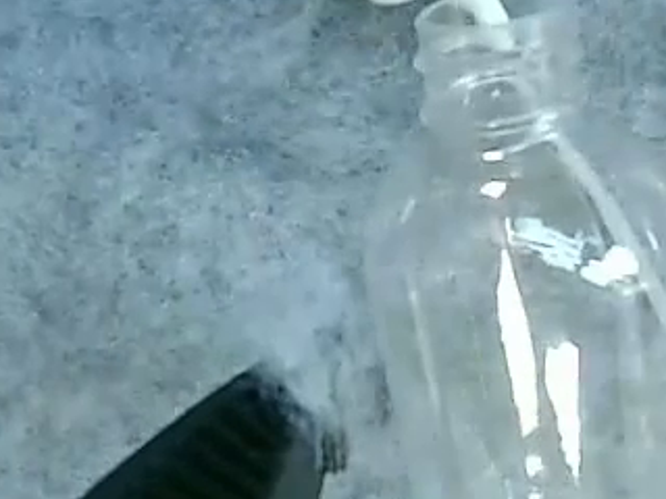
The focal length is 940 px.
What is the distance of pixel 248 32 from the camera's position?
11.1 centimetres

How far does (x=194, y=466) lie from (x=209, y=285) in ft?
0.100

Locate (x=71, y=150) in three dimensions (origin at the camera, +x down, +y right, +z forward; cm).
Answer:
(-1.3, -3.3, 12.2)

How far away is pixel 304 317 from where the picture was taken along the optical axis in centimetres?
12.8

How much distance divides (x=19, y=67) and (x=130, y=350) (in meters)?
0.042

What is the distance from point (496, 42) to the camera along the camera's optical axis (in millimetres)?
105

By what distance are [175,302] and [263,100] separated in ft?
0.107

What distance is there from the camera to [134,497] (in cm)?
9.9

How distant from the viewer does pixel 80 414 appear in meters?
0.142

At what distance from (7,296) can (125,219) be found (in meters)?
0.022

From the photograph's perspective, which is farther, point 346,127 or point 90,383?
point 90,383

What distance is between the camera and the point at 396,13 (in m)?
0.108

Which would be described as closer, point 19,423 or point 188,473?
point 188,473

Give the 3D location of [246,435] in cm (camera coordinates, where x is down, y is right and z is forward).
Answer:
(2.2, -1.0, 11.2)

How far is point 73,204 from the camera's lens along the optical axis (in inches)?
4.93

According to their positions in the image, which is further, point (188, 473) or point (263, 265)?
point (263, 265)

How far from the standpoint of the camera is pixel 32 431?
0.473 feet
